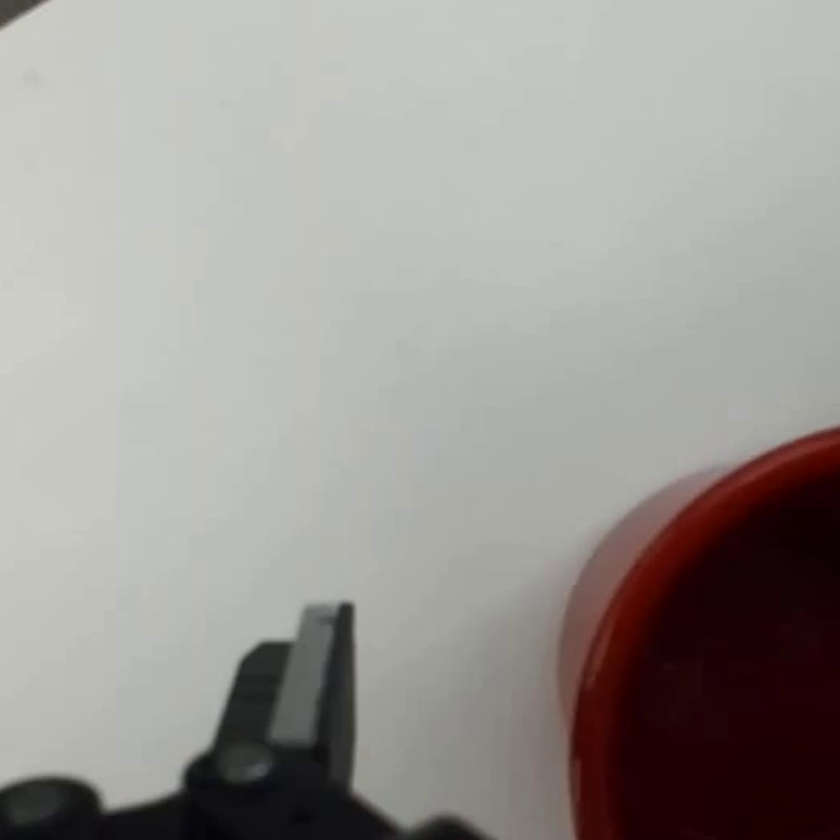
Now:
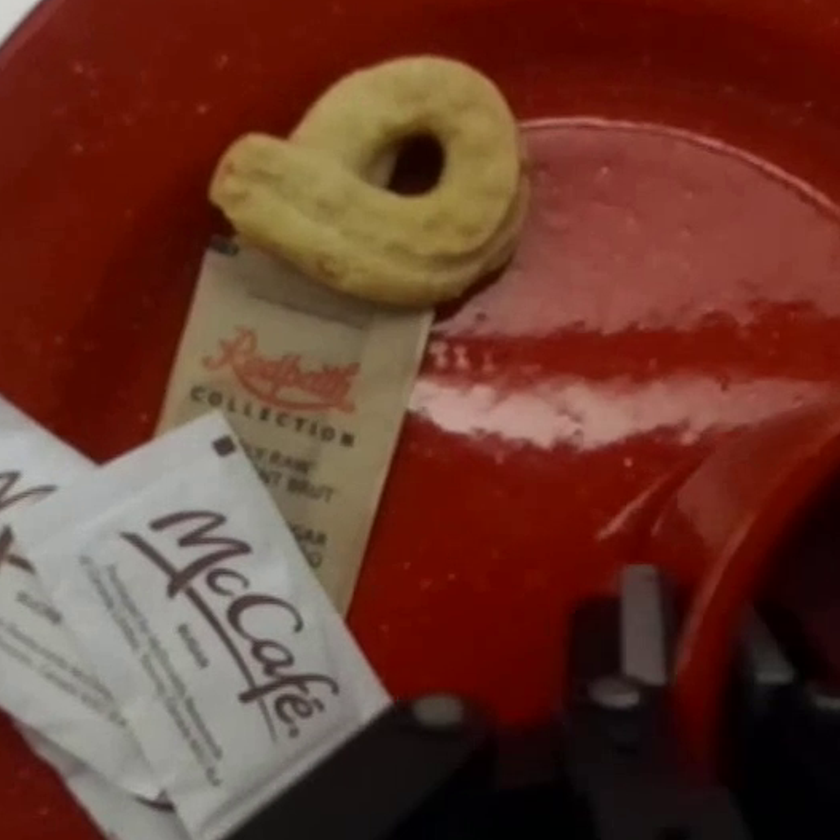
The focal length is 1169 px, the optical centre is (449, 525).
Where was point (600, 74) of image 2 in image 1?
out of view
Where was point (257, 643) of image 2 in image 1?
out of view
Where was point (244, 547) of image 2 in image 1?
out of view
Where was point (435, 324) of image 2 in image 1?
out of view
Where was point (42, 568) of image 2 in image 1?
out of view
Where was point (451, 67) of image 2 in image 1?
out of view
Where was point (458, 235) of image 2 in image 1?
out of view
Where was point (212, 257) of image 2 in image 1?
out of view
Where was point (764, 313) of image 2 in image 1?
out of view
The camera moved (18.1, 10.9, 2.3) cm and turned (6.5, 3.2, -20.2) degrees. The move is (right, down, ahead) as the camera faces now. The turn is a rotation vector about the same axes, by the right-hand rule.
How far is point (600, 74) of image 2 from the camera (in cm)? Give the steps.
Match in image 1: out of view, so can't triangulate
Depth ≈ 21.1 cm
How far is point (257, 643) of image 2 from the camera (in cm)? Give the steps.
Match in image 1: out of view, so can't triangulate
Depth ≈ 19.4 cm
